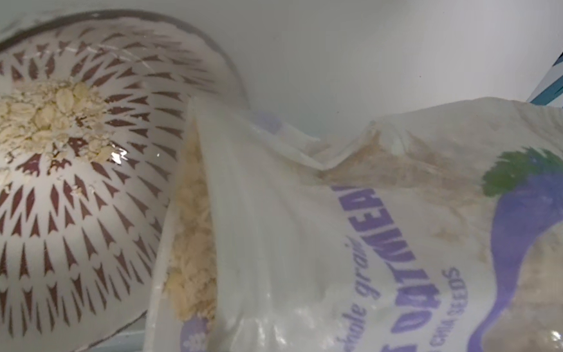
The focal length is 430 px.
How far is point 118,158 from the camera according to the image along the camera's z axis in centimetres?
16.2

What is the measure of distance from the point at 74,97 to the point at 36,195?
0.039m

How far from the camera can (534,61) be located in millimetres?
559

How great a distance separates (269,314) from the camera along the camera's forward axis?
108 mm

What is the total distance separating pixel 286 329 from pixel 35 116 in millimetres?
99

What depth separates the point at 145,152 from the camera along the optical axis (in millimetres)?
163

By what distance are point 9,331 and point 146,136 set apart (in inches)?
3.06

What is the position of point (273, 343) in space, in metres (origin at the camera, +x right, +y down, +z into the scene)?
(-0.003, 0.037, 0.110)

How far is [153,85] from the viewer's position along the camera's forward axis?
0.146 m

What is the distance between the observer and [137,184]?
167mm

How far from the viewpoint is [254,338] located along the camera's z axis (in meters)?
0.107

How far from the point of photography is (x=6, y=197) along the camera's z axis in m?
0.136

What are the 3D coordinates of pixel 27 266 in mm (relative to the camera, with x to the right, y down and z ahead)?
(-90, 31, 142)

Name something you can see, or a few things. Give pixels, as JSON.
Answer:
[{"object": "clear plastic bag", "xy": [393, 277]}]
